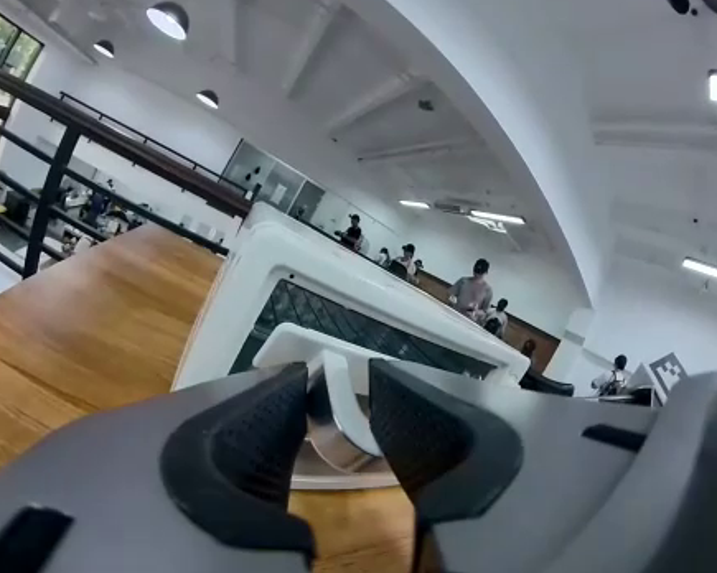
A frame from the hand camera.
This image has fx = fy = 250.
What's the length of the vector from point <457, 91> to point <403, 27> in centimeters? 51.9
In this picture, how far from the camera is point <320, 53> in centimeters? 275.1
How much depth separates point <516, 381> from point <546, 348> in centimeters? 383.9
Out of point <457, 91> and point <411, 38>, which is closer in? point <411, 38>
